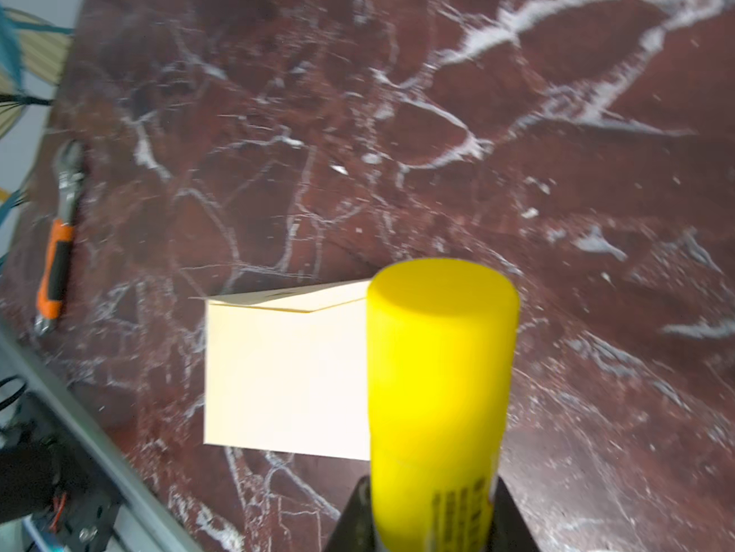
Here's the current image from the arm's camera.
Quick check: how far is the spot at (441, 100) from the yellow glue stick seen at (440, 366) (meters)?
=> I'd say 0.228 meters.
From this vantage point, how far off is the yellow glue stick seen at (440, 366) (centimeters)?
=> Around 5.4 centimeters.
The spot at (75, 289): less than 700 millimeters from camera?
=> Yep.
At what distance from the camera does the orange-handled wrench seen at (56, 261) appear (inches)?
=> Its depth is about 18.6 inches.
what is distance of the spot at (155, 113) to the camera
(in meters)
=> It's 0.421 meters away.
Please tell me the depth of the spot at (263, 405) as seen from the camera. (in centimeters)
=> Close to 30.2 centimeters.
